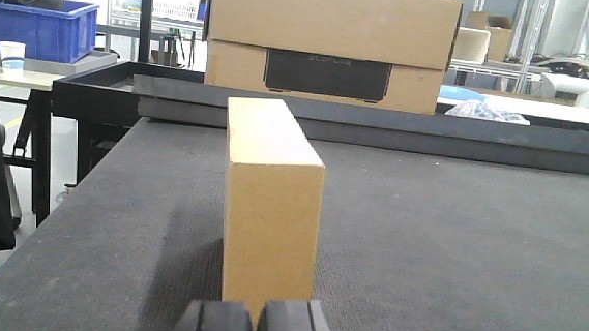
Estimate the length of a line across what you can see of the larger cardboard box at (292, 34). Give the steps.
True size ~ 47.8 cm
Opposite edges: (205, 23), (451, 56)
Size in the image = sqrt((451 - 205)**2 + (56 - 23)**2) = 248 px
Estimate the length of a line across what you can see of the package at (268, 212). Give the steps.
True size ~ 5.6 cm
Opposite edges: (225, 211), (320, 214)
Size in the image = sqrt((320 - 225)**2 + (214 - 211)**2) = 95 px
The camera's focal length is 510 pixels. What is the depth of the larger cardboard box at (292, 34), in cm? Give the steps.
Distance from the camera = focal length * true size / size in the image = 510 * 47.8 / 248 = 98.3 cm
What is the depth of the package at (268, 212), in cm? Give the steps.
Distance from the camera = focal length * true size / size in the image = 510 * 5.6 / 95 = 30.1 cm
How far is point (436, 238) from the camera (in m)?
0.612
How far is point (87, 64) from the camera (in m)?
1.658
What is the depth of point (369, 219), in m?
0.640
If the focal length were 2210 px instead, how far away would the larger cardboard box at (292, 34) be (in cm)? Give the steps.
Distance from the camera = focal length * true size / size in the image = 2210 * 47.8 / 248 = 426.0 cm
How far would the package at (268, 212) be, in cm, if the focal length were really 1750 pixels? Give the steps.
Distance from the camera = focal length * true size / size in the image = 1750 * 5.6 / 95 = 103.2 cm
